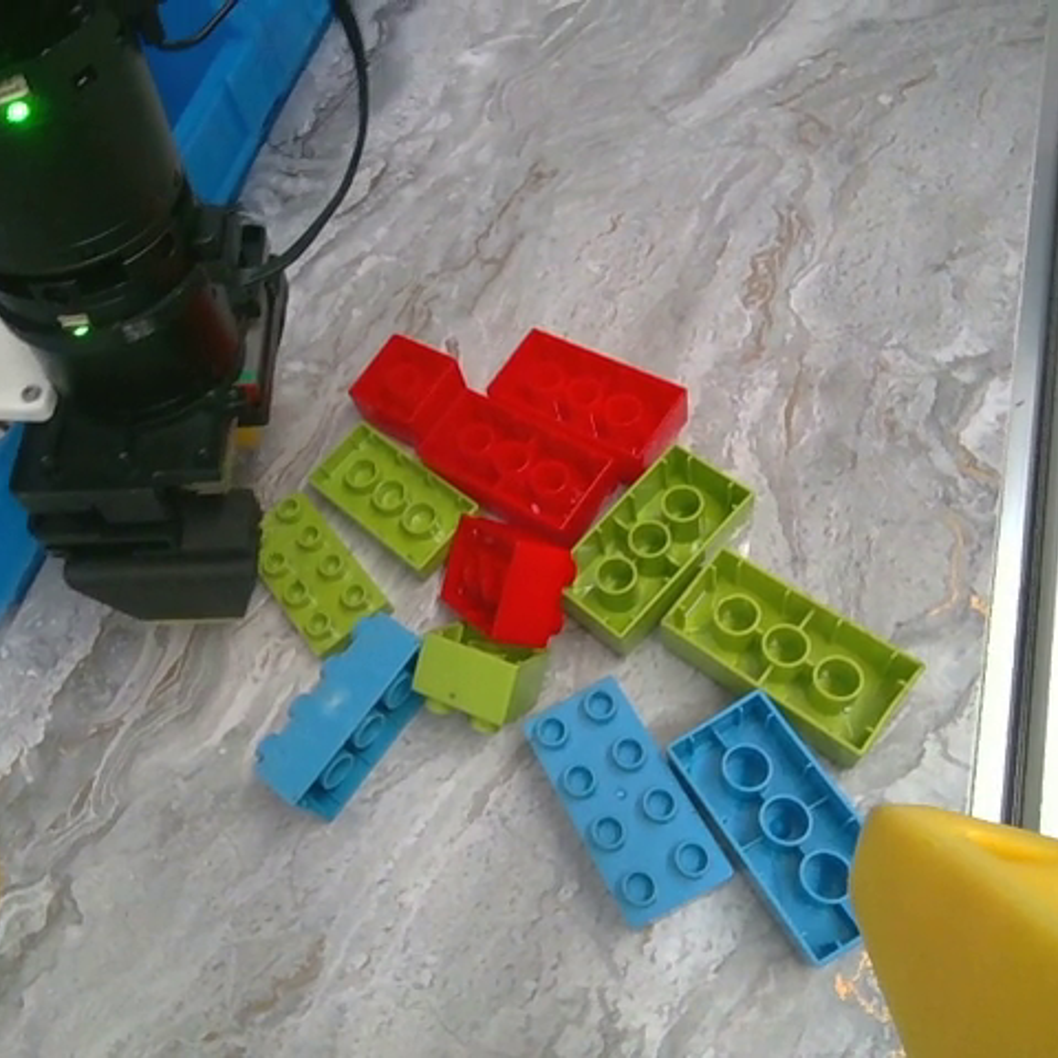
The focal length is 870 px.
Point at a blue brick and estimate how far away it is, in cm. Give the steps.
Position in the image: (640, 794)
Opposite edges: (569, 698), (683, 904)
Size in the image = √((683 − 569)² + (904 − 698)²) = 235 px
True size ≈ 6.3 cm
Depth = focal length × true size / size in the image = 870 × 6.3 / 235 = 23.3 cm
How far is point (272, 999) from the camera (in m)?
0.264
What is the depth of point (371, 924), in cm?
26.6
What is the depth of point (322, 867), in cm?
27.8
